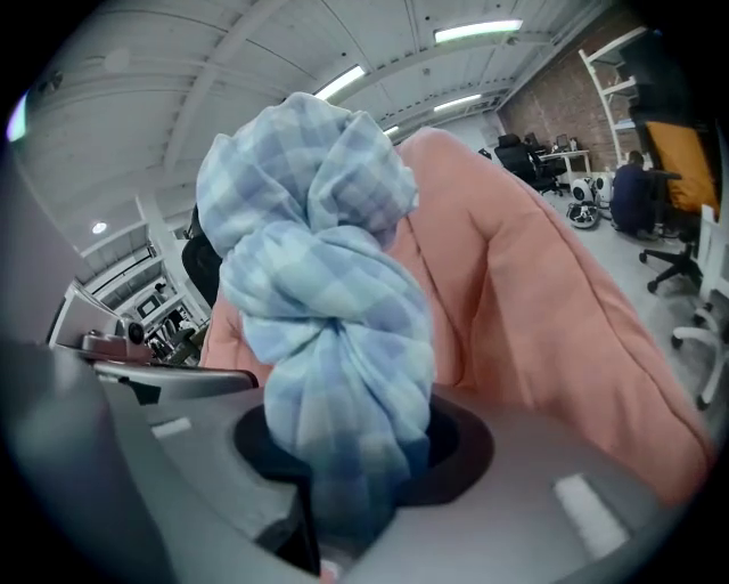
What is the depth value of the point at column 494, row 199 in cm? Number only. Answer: 17.0
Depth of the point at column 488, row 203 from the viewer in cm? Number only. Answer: 17.7
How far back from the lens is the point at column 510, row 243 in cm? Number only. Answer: 15.5
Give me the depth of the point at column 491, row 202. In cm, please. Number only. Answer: 17.4
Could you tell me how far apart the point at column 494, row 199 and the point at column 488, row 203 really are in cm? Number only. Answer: 1.1
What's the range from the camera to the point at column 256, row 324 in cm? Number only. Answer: 7.8
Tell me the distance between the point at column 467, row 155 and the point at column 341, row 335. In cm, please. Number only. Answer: 31.6
